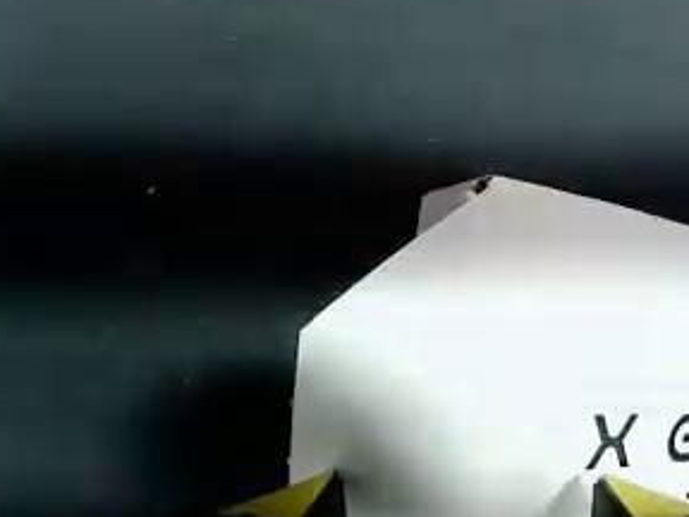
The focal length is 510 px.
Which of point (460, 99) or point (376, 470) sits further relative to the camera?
point (460, 99)

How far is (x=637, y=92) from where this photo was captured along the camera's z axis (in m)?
0.14

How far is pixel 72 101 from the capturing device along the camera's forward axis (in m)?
0.13

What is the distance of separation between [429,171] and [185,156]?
69 millimetres

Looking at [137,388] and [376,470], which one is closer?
[376,470]

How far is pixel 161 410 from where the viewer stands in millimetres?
139

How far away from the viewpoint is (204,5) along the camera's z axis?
130 mm

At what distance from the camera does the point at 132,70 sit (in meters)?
0.13

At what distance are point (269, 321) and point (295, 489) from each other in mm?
56

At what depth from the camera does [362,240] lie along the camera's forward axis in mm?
140

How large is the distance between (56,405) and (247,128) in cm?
10.2

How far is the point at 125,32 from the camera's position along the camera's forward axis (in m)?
0.13

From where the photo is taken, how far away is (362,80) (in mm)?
137

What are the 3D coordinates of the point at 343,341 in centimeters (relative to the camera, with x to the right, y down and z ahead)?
(0.0, 1.6, 10.1)

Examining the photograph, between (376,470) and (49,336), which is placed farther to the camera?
(49,336)

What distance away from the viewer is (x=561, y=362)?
0.342 ft

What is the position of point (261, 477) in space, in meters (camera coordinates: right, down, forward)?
(-0.028, 0.065, 0.143)

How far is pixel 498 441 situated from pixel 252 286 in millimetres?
77

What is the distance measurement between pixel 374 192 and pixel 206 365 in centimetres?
6.8

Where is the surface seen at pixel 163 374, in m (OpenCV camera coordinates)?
(-0.054, 0.032, 0.138)

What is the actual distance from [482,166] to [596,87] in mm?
50
